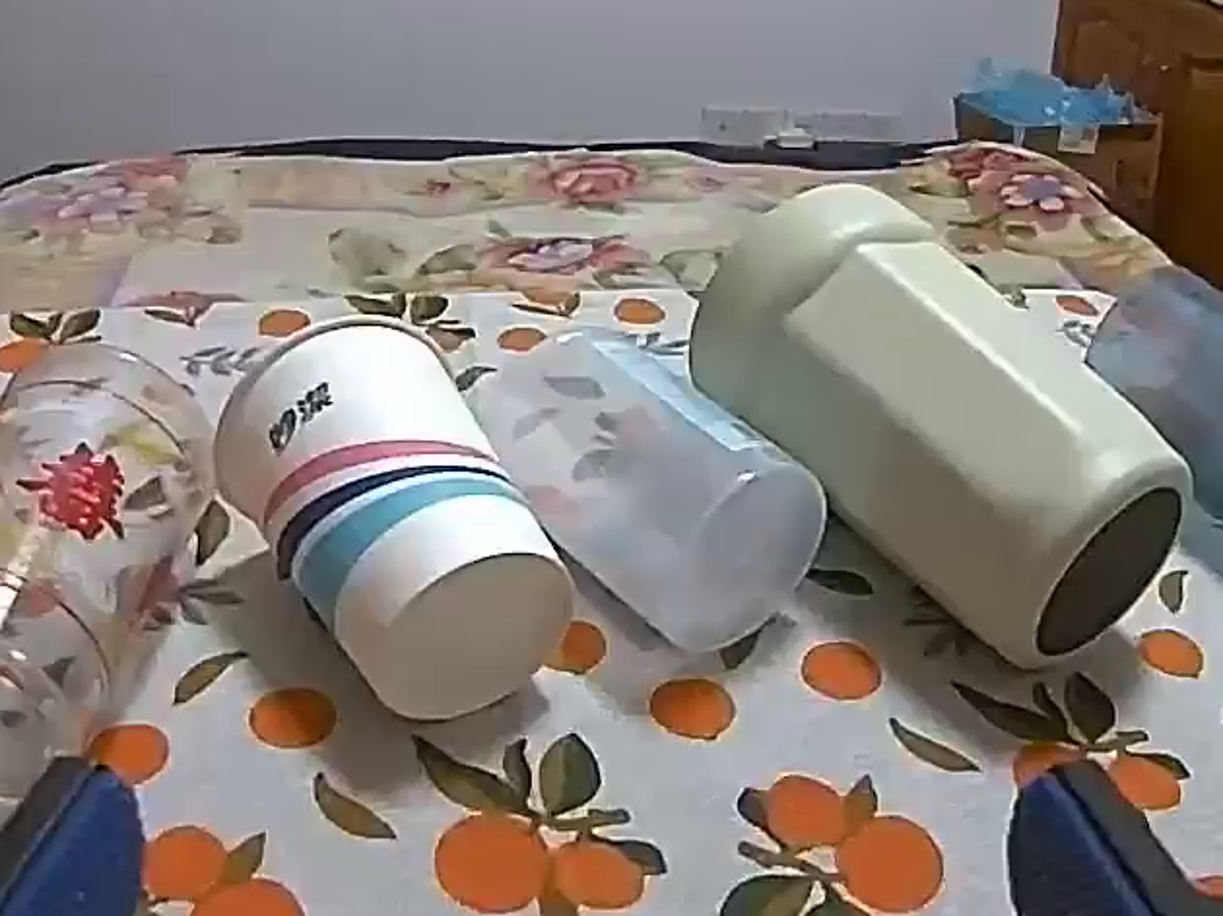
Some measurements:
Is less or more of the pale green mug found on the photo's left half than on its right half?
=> less
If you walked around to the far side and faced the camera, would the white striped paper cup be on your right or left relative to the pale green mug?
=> right
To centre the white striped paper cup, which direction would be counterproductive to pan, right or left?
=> right
